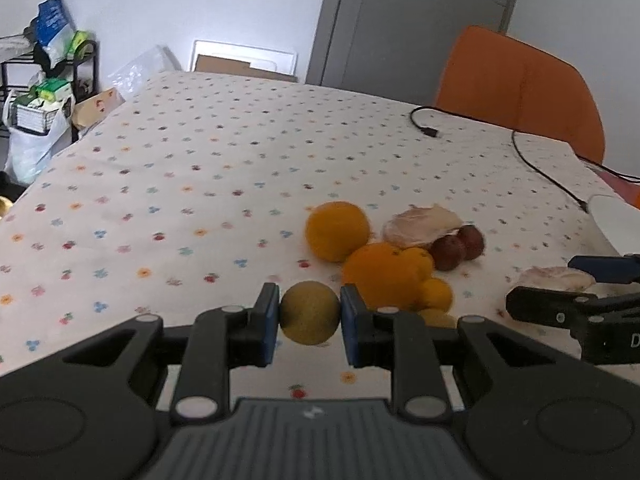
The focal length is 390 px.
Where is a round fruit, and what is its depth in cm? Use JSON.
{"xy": [337, 229], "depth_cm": 22.4}
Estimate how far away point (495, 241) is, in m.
0.294
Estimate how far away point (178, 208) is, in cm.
25.0
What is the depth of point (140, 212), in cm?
23.7
